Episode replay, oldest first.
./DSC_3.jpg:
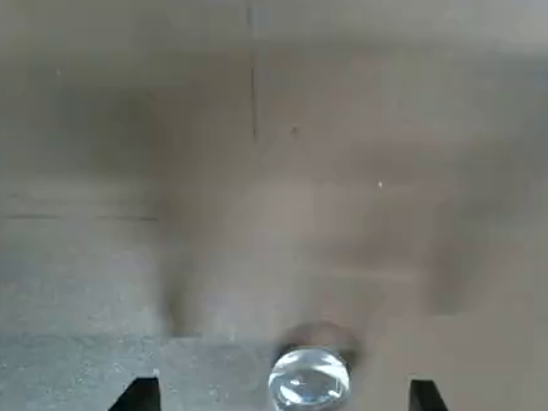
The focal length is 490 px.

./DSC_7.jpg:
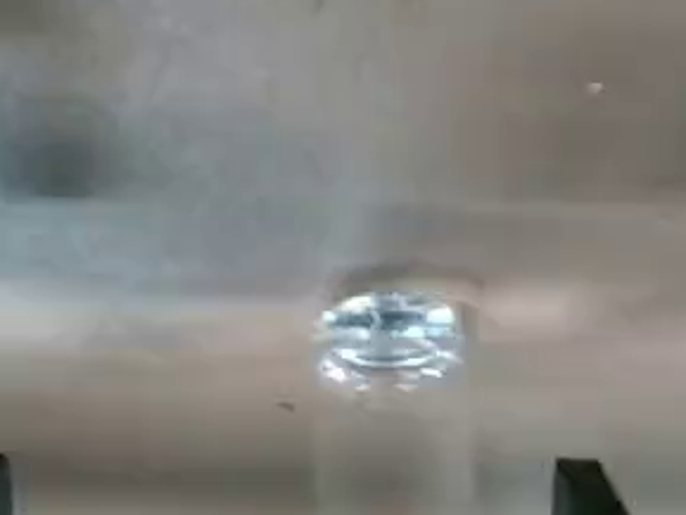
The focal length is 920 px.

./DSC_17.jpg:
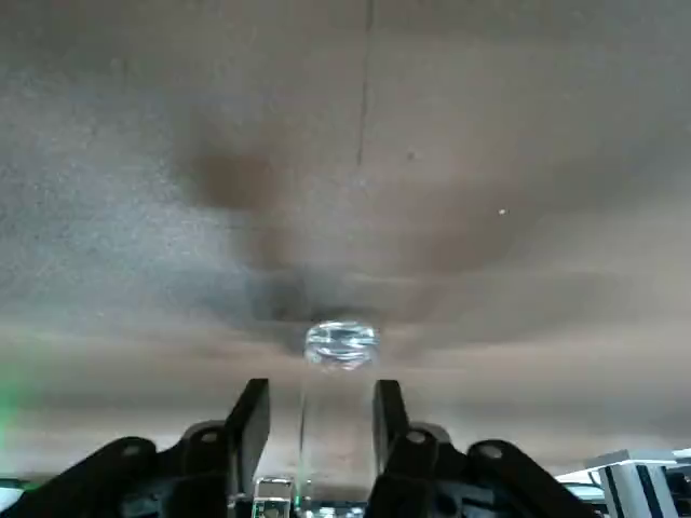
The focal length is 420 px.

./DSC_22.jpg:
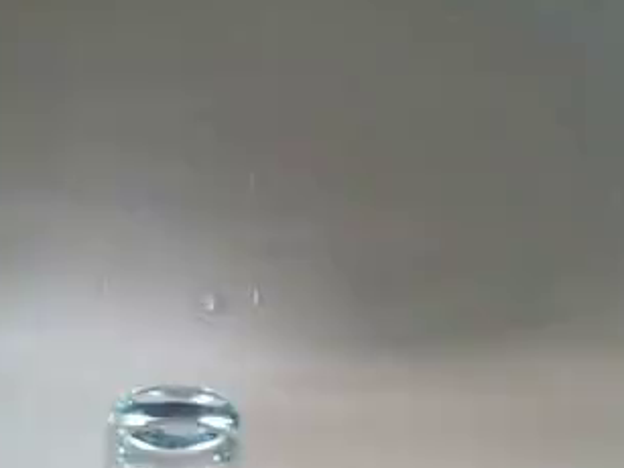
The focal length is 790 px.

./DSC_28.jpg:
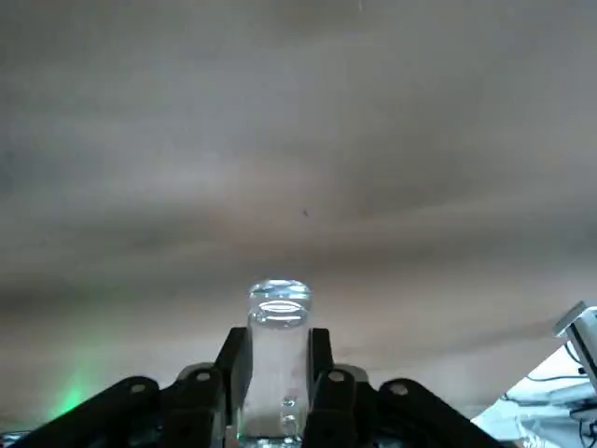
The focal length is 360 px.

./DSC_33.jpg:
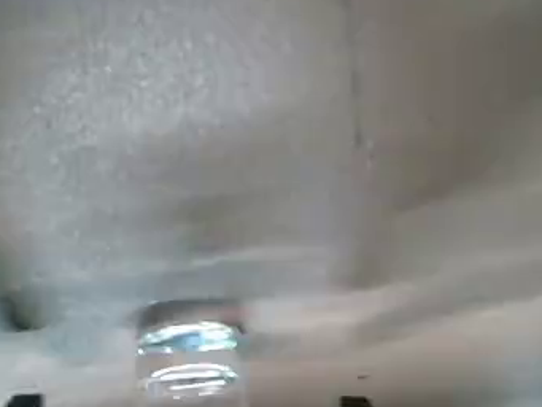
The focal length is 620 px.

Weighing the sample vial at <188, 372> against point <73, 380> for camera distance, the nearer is the sample vial at <188, 372>.
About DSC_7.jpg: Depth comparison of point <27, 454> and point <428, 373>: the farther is point <27, 454>.
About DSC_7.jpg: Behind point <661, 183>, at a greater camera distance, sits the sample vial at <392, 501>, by 54 mm.
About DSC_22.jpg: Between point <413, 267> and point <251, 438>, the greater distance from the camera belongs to point <251, 438>.
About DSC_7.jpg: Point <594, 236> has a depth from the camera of 147 mm.
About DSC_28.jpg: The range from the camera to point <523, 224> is 263 mm.
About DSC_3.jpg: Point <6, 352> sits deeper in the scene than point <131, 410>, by 36 mm.
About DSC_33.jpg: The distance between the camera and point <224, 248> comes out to 115 mm.
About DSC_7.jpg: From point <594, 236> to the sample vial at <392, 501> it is 72 mm.
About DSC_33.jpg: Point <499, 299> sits 158 mm from the camera.
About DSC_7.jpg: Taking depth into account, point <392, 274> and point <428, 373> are 31 mm apart.
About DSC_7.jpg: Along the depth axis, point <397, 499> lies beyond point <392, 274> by 29 mm.
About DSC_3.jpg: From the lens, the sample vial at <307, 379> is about 164 mm away.
